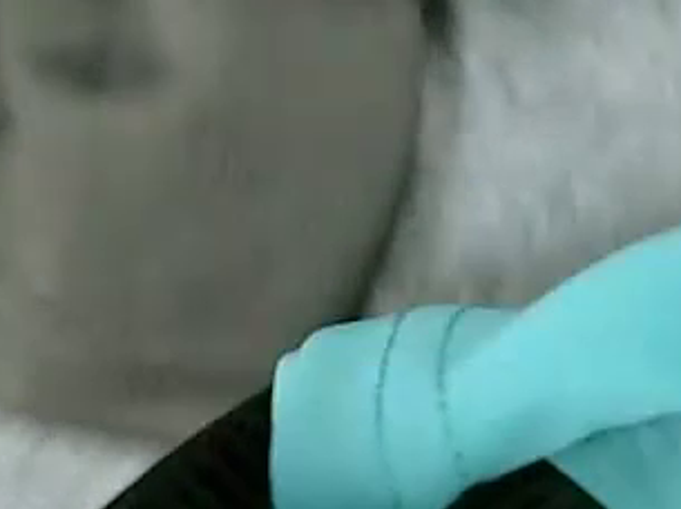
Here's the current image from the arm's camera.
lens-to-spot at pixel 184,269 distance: 0.131 meters
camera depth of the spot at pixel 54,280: 0.132 meters
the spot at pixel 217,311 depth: 0.132 meters
